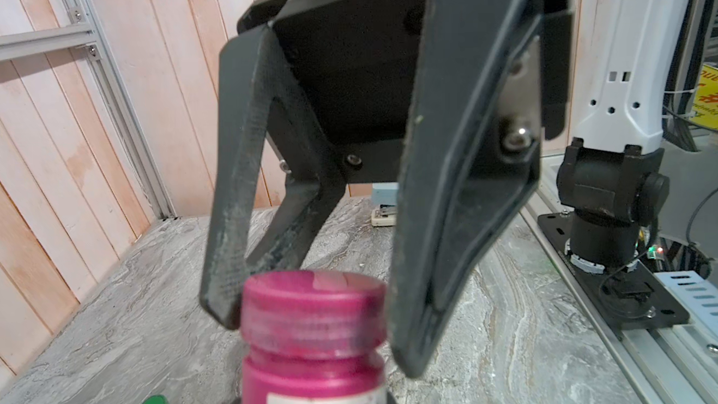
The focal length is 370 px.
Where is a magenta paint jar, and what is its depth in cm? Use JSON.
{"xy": [311, 314], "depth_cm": 7.1}
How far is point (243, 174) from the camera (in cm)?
9.9
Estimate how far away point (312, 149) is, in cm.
13.3
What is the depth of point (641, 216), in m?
0.377
